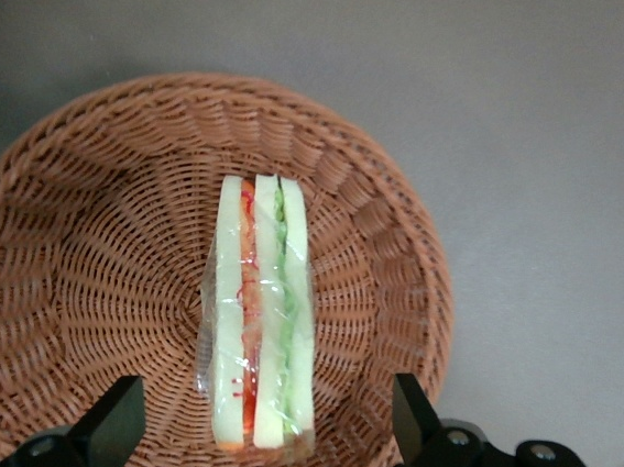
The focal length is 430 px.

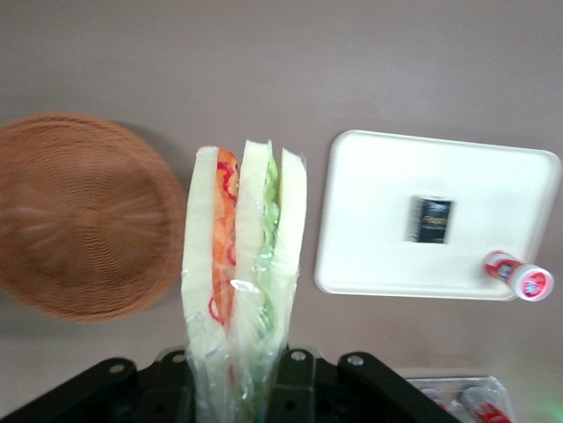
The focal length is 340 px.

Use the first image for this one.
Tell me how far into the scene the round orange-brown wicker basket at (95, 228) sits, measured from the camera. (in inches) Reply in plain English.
It's roughly 11.0 inches from the lens.
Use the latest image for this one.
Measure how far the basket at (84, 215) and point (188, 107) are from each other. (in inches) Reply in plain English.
roughly 8.6 inches
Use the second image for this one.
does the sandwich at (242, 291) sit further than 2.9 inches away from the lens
yes
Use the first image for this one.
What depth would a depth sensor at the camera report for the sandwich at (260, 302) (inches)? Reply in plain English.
That's 8.4 inches.
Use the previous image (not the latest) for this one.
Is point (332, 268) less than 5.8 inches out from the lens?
no
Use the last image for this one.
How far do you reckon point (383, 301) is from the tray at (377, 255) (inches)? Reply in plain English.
About 3.5 inches apart.
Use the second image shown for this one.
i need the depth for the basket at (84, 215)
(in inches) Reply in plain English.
I'd estimate 19.6 inches.
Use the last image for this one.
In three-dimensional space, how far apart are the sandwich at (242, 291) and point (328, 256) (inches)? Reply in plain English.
Around 17.9 inches, point to point.
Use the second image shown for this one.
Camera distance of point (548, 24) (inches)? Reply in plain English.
Close to 19.8 inches.
